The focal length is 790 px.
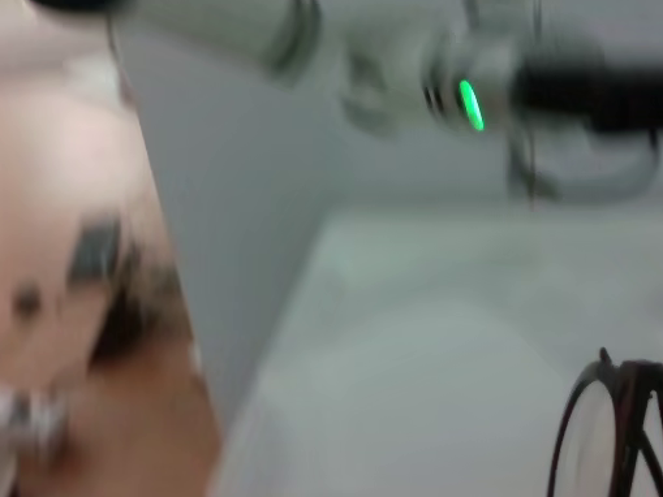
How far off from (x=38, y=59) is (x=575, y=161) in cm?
210.0

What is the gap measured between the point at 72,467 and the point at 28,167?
125.7 cm

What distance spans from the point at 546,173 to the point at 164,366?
3.267ft

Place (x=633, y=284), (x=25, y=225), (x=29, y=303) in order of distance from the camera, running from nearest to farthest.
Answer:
(x=633, y=284), (x=29, y=303), (x=25, y=225)

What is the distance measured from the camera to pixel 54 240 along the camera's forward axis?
6.458ft

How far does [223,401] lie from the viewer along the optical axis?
0.951 meters

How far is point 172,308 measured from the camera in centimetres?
168.6

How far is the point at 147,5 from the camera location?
338 millimetres

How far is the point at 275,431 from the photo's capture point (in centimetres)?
49.5

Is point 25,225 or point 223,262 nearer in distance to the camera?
point 223,262

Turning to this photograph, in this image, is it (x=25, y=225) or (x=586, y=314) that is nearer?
(x=586, y=314)

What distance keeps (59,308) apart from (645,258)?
1371mm

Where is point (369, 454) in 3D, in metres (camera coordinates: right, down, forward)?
(0.023, 0.123, 0.473)

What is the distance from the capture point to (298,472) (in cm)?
46.4

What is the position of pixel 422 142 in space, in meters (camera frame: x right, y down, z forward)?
(0.085, -0.099, 0.730)

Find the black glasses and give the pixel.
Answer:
(618, 457)

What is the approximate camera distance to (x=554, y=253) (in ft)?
2.143

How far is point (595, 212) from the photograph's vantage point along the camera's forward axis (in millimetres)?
709
